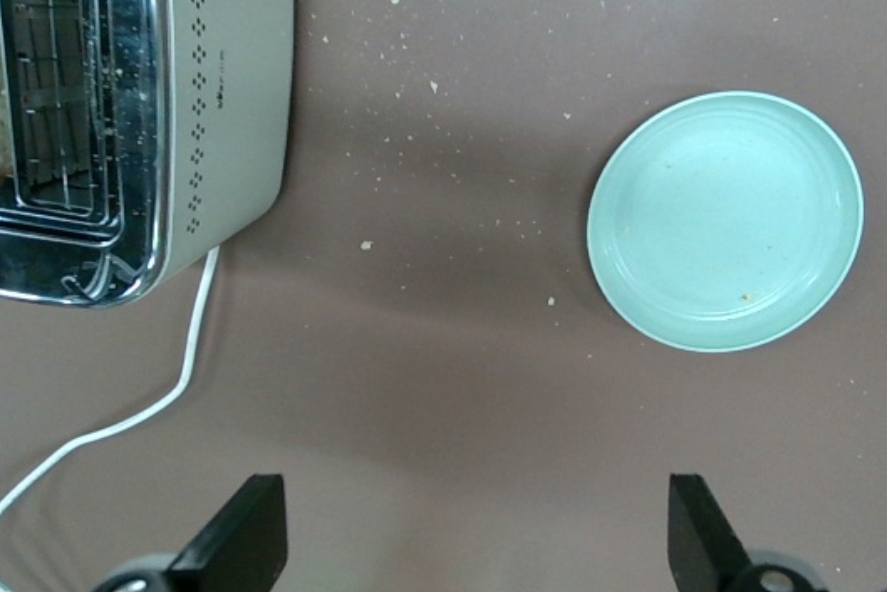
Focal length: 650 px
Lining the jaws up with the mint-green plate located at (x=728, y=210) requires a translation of 6.5 inches right and 2.3 inches up.
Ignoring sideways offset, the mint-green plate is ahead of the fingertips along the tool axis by 12.9 inches.
